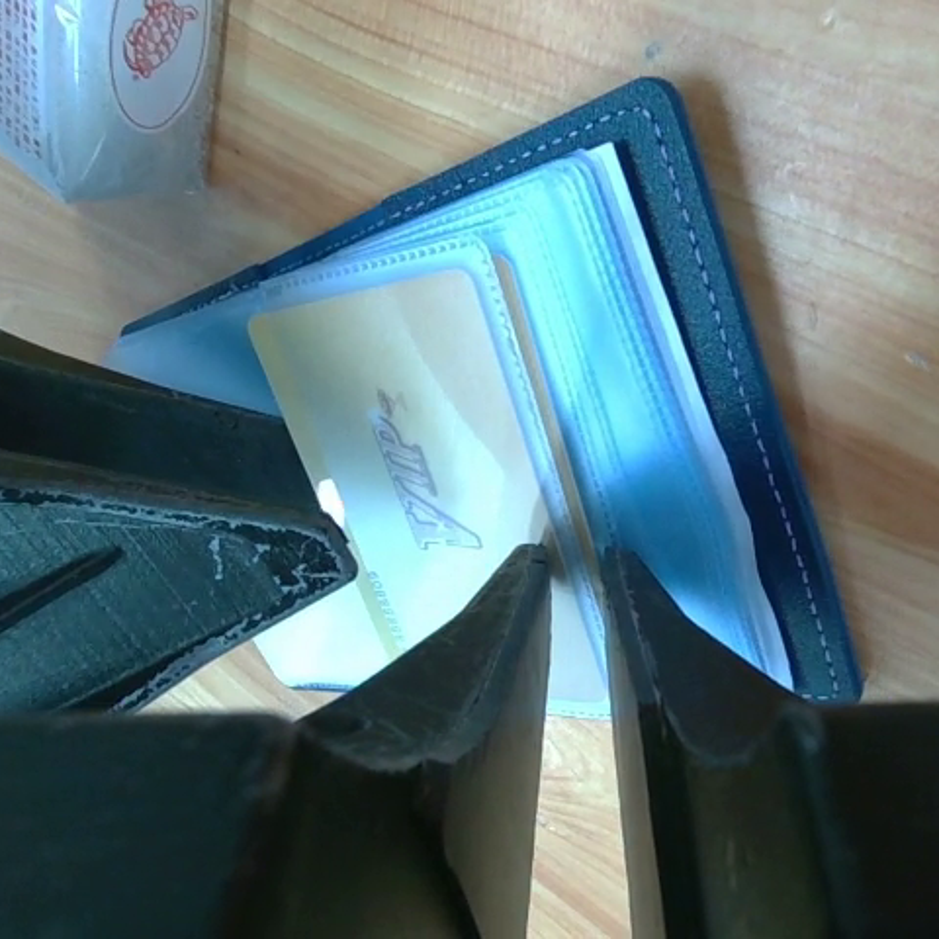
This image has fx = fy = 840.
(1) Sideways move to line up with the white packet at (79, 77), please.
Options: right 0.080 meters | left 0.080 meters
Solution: left 0.080 meters
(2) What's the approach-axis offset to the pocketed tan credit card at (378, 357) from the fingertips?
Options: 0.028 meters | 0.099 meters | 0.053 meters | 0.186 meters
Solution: 0.028 meters
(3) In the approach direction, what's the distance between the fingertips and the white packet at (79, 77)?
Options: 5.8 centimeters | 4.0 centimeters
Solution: 5.8 centimeters
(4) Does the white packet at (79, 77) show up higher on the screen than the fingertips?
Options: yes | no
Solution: yes
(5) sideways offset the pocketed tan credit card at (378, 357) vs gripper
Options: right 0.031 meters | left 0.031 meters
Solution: left 0.031 meters
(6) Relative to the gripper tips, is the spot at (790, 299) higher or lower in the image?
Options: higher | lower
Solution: higher
